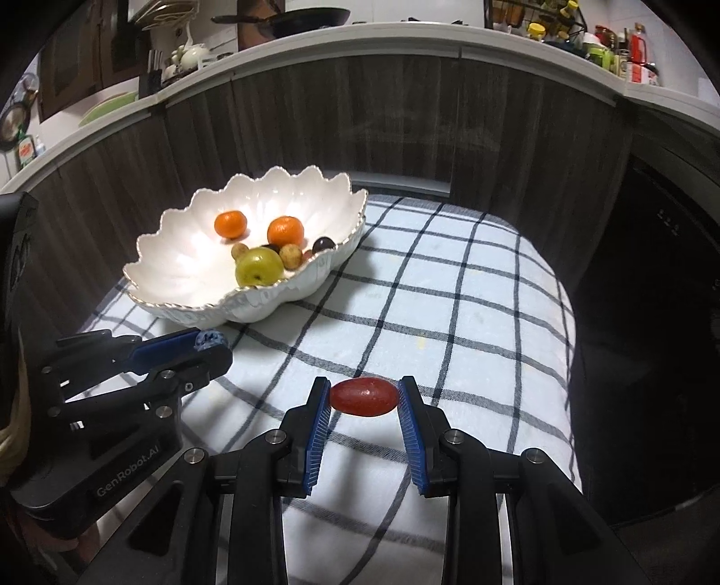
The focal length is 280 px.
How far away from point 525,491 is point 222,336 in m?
0.164

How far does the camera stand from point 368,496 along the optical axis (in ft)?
0.465

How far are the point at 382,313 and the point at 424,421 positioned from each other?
166mm

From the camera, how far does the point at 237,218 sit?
0.320 meters

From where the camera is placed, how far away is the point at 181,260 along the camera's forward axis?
29.9cm

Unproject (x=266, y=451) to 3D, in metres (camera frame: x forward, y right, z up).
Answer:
(0.069, -0.028, -0.041)

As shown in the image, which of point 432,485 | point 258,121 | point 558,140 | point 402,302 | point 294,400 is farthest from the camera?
point 258,121

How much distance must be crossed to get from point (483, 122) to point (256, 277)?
543 mm

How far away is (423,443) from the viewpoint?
0.247ft

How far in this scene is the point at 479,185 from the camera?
551mm

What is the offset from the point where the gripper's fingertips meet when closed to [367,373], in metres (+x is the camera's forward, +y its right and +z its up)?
(0.077, 0.002, -0.012)

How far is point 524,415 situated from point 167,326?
0.342 metres

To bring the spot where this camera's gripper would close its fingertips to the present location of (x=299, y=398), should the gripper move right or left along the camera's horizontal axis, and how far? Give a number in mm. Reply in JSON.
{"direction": "left", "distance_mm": 49}

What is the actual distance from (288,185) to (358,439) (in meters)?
0.341

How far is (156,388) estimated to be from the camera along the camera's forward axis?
0.291 feet

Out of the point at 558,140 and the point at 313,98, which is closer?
the point at 558,140

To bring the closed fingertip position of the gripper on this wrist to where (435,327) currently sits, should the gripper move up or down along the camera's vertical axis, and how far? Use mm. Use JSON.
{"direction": "up", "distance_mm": 22}

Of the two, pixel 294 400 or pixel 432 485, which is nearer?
pixel 432 485

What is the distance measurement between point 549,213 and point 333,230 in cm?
53.7

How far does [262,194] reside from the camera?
1.195 feet

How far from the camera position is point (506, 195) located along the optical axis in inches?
21.35

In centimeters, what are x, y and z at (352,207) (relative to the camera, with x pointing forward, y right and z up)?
(29.4, -1.3, 11.4)

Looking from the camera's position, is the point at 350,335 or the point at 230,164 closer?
the point at 350,335

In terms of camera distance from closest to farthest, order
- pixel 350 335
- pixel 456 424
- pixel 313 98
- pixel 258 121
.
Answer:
1. pixel 456 424
2. pixel 350 335
3. pixel 313 98
4. pixel 258 121

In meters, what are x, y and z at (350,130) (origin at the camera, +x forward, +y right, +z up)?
(0.555, -0.031, 0.424)

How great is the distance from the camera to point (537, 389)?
17.7 cm

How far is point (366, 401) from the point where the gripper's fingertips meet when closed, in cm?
2.3
